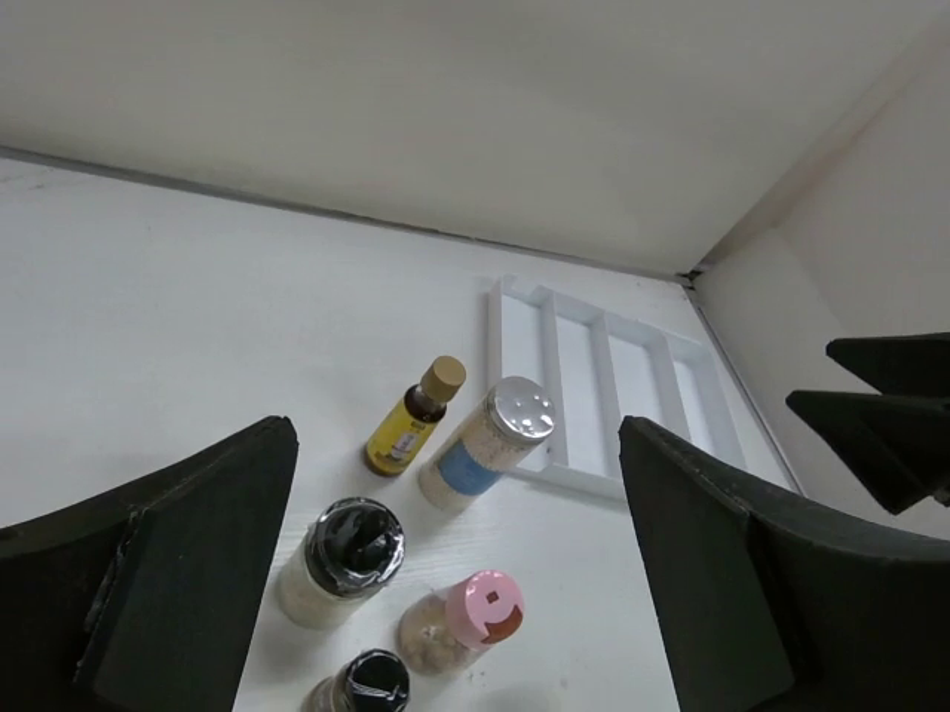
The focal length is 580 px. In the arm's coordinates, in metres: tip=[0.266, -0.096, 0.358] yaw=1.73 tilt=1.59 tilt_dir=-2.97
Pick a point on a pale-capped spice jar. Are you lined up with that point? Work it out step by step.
Pale-capped spice jar: at (456, 623)
Where the gripper would land if lowered vertically: (244, 687)
Error right in the picture ≈ 0.116 m
Error up in the picture ≈ 0.034 m
Picture right, in the arm's axes = (cos(yaw), sin(yaw)) = (cos(1.73), sin(1.73)) = (-0.159, 0.987)
Picture up, in the arm's axes = (-sin(yaw), cos(yaw)) = (-0.987, -0.159)
Move = error right × picture right + error up × picture up = 0.116 × (-0.159, 0.987) + 0.034 × (-0.987, -0.159) = (-0.052, 0.109) m
Goal = tip + move = (0.266, -0.096) + (-0.052, 0.109) = (0.214, 0.013) m
Length of the move = √((-0.052)² + 0.109²) = 0.121 m
Lined up (within 0.02 m)? 0.121 ≥ 0.02, so no
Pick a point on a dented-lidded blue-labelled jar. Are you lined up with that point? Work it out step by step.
Dented-lidded blue-labelled jar: at (515, 419)
Where the gripper would land if lowered vertically: (244, 687)
Error right in the picture ≈ 0.135 m
Error up in the picture ≈ 0.170 m
Picture right, in the arm's axes = (cos(yaw), sin(yaw)) = (cos(1.73), sin(1.73)) = (-0.159, 0.987)
Picture up, in the arm's axes = (-sin(yaw), cos(yaw)) = (-0.987, -0.159)
Move = error right × picture right + error up × picture up = 0.135 × (-0.159, 0.987) + 0.170 × (-0.987, -0.159) = (-0.189, 0.106) m
Goal = tip + move = (0.266, -0.096) + (-0.189, 0.106) = (0.077, 0.010) m
Length of the move = √((-0.189)² + 0.106²) = 0.217 m
Lined up (within 0.02 m)? 0.217 ≥ 0.02, so no
